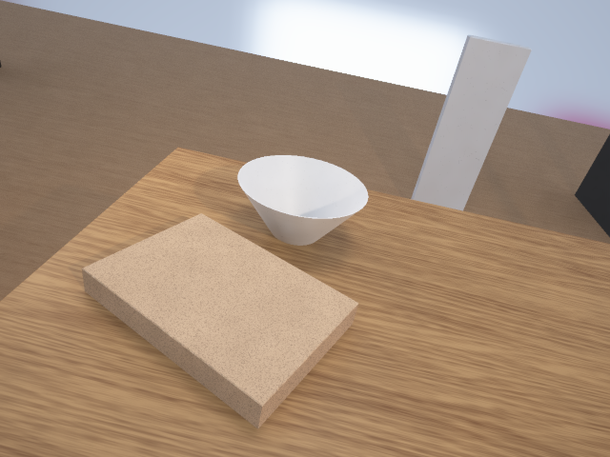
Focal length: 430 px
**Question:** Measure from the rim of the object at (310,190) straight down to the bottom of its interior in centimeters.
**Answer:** 7

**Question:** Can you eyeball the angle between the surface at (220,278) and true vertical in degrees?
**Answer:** 90

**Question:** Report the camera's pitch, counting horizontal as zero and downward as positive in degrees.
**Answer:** 32

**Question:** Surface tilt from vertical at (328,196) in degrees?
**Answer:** 34

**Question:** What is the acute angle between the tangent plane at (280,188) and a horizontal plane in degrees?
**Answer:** 56

